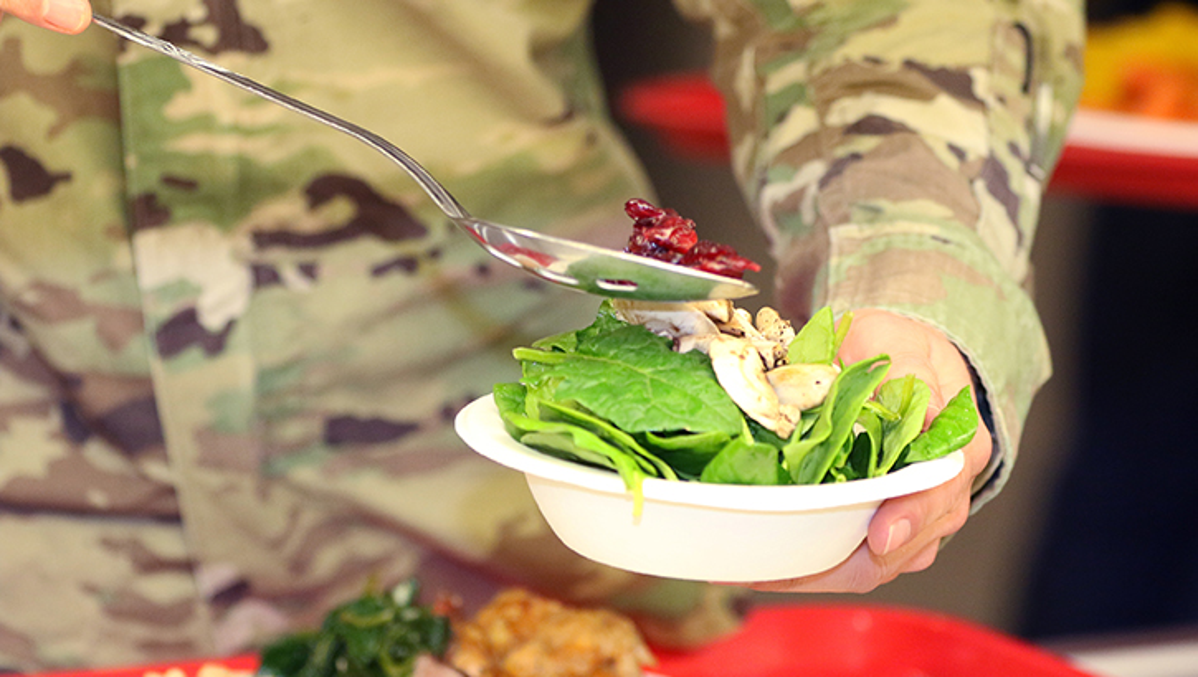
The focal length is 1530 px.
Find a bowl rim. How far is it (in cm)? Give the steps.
Location: (698, 494)
Edge pixels: (460, 435), (955, 474)
Apparent span = √((955 - 460)² + (474 - 435)²) = 497 px
True span ≈ 14.7 cm
Distance from the camera = focal length · true span / apparent span = 1530 · 14.7 / 497 = 45.3 cm
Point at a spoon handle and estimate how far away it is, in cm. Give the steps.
Location: (298, 108)
Edge pixels: (93, 15), (466, 213)
Apparent span = √((466 - 93)² + (213 - 15)²) = 422 px
True span ≈ 14.9 cm
Distance from the camera = focal length · true span / apparent span = 1530 · 14.9 / 422 = 54.0 cm
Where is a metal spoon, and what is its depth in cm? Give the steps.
Location: (484, 233)
Edge pixels: (93, 20), (752, 293)
Apparent span = √((752 - 93)² + (293 - 20)²) = 713 px
True span ≈ 22.7 cm
Distance from the camera = focal length · true span / apparent span = 1530 · 22.7 / 713 = 48.7 cm
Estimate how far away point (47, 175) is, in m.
0.696
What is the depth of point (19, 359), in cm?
72.4
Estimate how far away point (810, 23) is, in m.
0.679
